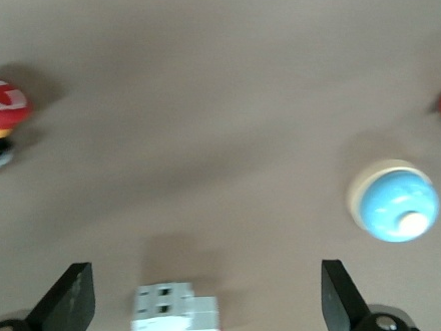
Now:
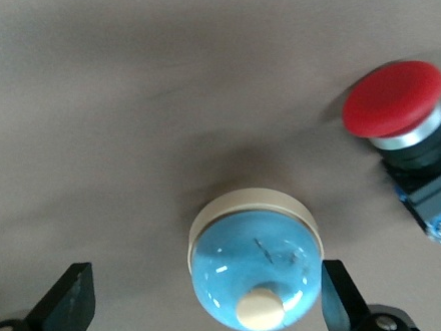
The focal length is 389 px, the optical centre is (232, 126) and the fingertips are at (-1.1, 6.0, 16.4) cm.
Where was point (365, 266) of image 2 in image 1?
out of view
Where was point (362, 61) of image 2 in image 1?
out of view
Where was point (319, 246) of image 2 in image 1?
[430, 187]
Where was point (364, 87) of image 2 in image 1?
out of view
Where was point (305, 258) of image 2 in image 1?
[429, 193]
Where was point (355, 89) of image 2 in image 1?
out of view
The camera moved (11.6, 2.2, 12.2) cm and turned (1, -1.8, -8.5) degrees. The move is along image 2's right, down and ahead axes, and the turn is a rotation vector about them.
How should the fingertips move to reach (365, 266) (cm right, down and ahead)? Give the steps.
In image 1: out of view, so can't triangulate
Estimated depth ≈ 19.8 cm
Right of the camera = (x − centre x) × depth ÷ focal length = (365 − 232) × 19.8 ÷ 389 = 6.8 cm
Down from the camera = (y − centre y) × depth ÷ focal length = (266 − 126) × 19.8 ÷ 389 = 7.1 cm
From the fingertips = (right, down, depth) − fingertips = (6.8, 7.1, 19.8) − (-1.1, 6.0, 16.4) = (7.9, 1.1, 3.4) cm
Would closing now pinch that exact spot? no
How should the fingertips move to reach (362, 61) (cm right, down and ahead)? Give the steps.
In image 1: out of view, so can't triangulate
Estimated depth ≈ 15.7 cm
Right of the camera = (x − centre x) × depth ÷ focal length = (362 − 232) × 15.7 ÷ 389 = 5.2 cm
Down from the camera = (y − centre y) × depth ÷ focal length = (61 − 126) × 15.7 ÷ 389 = -2.6 cm
From the fingertips = (right, down, depth) − fingertips = (5.2, -2.6, 15.7) − (-1.1, 6.0, 16.4) = (6.3, -8.6, -0.7) cm
Would closing now pinch that exact spot? no
